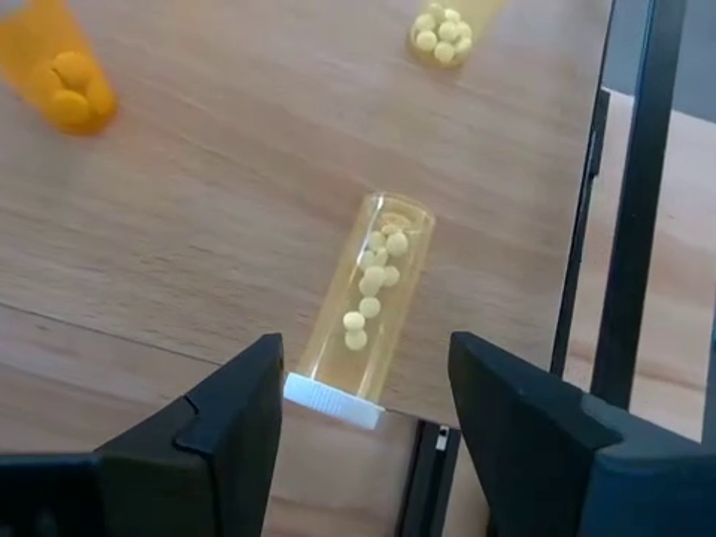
is the light-wood shelf at (187, 196) further away than 30cm from cam
Answer:
no
does the spot at pixel (66, 63) sit further than 8.4cm away from the lens
Answer:
yes
Tell me if the spot at pixel (363, 38) is beyond 40cm from the camera.
Answer:
no
